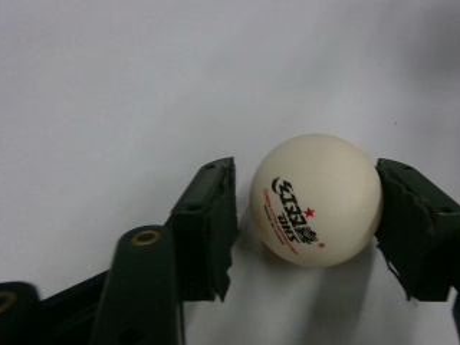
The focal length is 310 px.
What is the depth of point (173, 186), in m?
0.119
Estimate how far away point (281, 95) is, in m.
0.145
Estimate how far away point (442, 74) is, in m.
0.157
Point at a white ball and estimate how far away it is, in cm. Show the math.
Pixel: (316, 187)
Edge pixels: (316, 134), (316, 266)
Size in the image = 266 - 134 = 132 px
True size: about 3.2 cm
Depth = focal length * true size / size in the image = 310 * 3.2 / 132 = 7.5 cm
